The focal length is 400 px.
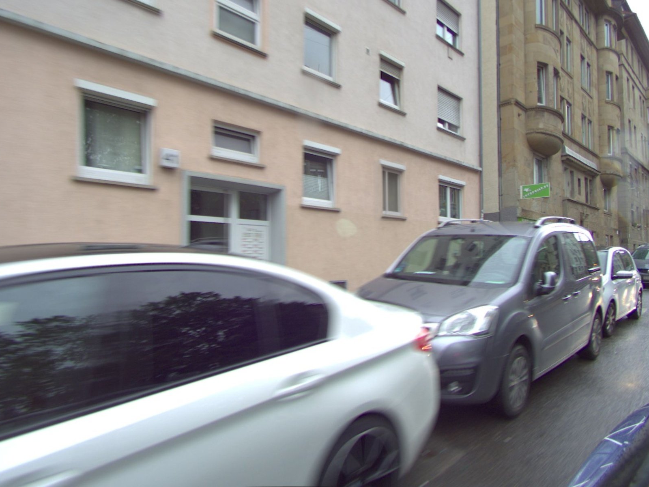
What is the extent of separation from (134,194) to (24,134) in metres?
1.54

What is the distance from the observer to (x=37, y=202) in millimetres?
5014

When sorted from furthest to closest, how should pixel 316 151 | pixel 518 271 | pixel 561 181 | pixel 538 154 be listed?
pixel 561 181
pixel 538 154
pixel 316 151
pixel 518 271

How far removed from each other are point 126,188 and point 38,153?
1.18 meters

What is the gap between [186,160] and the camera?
653cm

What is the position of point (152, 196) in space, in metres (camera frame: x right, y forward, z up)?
(-2.70, 6.11, 0.71)

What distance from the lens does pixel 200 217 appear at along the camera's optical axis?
6958 millimetres

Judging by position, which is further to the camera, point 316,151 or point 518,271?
point 316,151

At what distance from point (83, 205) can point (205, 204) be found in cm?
325

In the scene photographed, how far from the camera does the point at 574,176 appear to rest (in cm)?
2214

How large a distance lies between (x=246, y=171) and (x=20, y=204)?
3.56 metres

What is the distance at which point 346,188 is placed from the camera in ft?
30.5

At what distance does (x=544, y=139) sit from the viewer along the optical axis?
17367 millimetres

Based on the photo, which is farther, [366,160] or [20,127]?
[366,160]

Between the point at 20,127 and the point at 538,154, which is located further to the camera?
the point at 538,154

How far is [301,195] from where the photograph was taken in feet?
27.4

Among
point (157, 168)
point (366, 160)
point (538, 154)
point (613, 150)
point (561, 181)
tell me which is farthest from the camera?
point (613, 150)

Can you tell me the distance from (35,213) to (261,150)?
392 centimetres

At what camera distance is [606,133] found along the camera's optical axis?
85.0 ft

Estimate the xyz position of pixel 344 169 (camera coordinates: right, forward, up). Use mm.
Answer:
(442, 9255, 1628)

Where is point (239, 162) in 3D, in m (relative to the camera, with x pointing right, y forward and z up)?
(-1.55, 7.25, 1.43)

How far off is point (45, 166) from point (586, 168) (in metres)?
25.7

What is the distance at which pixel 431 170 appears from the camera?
11929 mm
